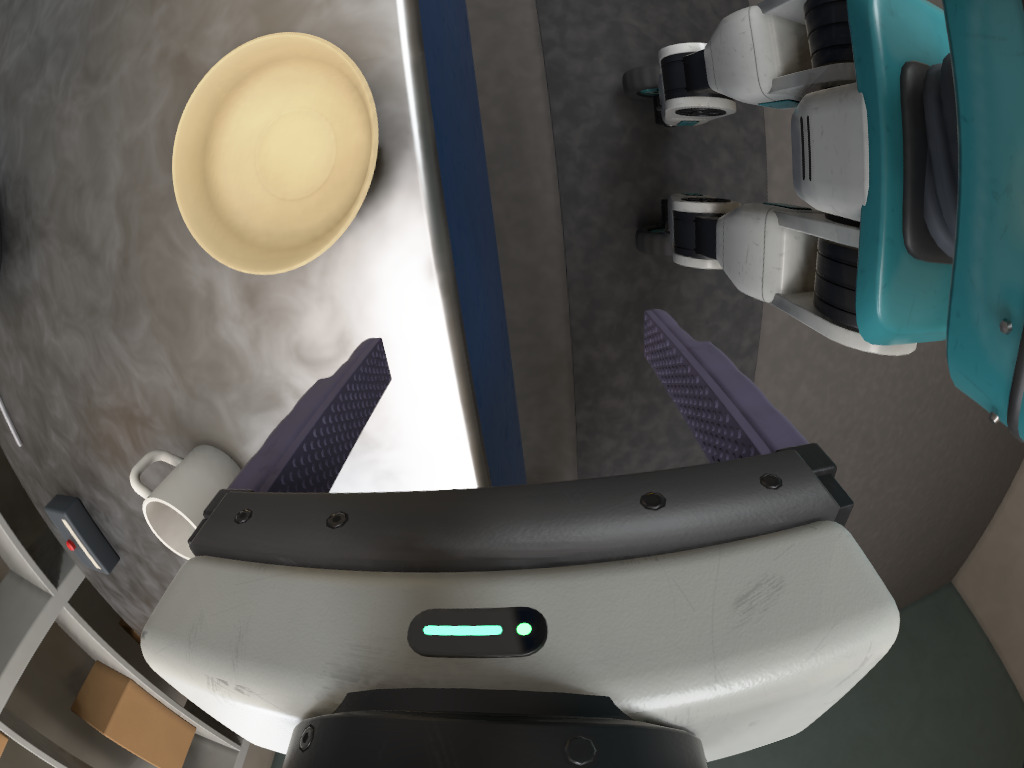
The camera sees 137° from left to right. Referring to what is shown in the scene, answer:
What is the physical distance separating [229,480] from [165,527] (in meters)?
0.091

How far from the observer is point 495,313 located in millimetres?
698

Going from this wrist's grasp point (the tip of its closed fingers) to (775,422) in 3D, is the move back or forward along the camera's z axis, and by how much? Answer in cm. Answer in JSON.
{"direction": "back", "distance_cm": 10.5}

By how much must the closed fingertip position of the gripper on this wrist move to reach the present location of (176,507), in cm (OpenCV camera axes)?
(-28.1, 12.2, 6.4)

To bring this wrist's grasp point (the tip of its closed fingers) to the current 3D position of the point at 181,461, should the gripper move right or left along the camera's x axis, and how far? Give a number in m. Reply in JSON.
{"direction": "left", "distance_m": 0.320}

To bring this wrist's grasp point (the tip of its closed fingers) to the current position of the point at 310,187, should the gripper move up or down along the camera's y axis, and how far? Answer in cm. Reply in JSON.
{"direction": "up", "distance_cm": 11.1}

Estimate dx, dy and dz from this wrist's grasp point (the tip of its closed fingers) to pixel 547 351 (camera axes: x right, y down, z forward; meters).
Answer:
(0.101, -0.074, 1.011)

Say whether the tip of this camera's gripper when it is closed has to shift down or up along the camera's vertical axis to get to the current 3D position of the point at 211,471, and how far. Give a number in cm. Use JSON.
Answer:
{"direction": "down", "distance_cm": 10.0}

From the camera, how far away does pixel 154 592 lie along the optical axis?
20.33 inches

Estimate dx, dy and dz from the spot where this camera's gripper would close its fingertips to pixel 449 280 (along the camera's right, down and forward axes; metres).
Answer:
(-0.043, -0.052, 0.077)

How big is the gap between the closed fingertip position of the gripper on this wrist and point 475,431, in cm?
14.7

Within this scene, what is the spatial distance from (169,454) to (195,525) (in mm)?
105

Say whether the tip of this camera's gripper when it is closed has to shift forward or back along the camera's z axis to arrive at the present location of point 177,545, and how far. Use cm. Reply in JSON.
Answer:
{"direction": "forward", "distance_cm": 9.8}

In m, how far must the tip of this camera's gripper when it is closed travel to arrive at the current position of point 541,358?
1.026

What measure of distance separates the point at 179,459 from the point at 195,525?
0.098 m

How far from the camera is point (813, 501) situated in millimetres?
62

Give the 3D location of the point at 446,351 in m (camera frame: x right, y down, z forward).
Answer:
(-0.047, -0.023, 0.303)

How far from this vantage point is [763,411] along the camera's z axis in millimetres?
108

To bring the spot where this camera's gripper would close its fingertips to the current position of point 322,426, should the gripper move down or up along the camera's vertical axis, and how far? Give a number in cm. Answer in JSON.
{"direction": "down", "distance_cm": 3.4}

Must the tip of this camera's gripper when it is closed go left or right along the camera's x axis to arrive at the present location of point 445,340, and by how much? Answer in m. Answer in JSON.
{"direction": "left", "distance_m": 0.048}
